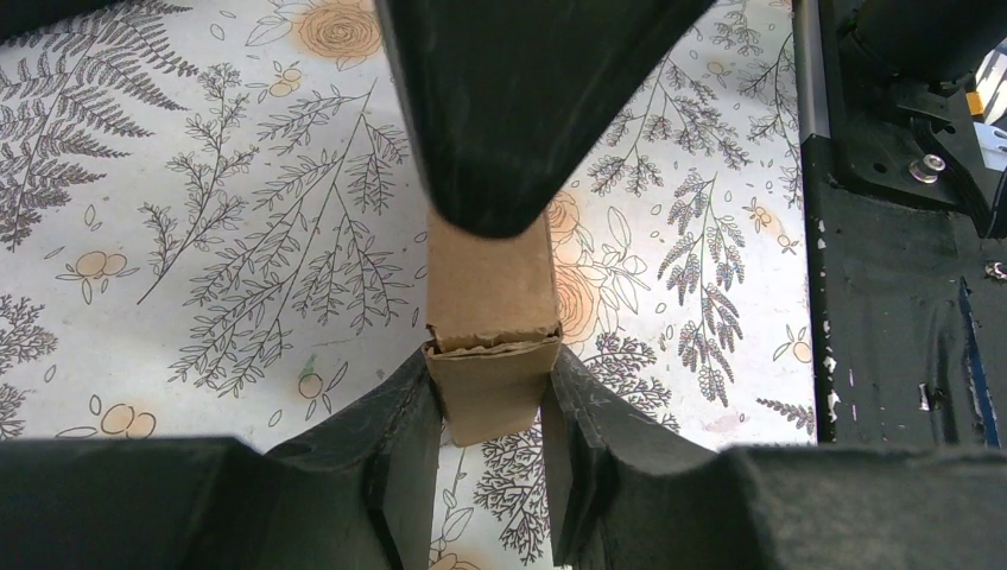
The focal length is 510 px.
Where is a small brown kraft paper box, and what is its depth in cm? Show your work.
Location: (491, 350)
Endpoints: (431, 329), (561, 333)
Span in pixels = √((561 − 431)² + (333 − 329)²) = 130 px
Physical span ≈ 2.6 cm
Depth = focal length × physical span ÷ span in pixels = 510 × 2.6 ÷ 130 = 10.2 cm
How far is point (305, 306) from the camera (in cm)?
18.4
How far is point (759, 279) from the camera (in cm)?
21.2
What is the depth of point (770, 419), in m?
0.18
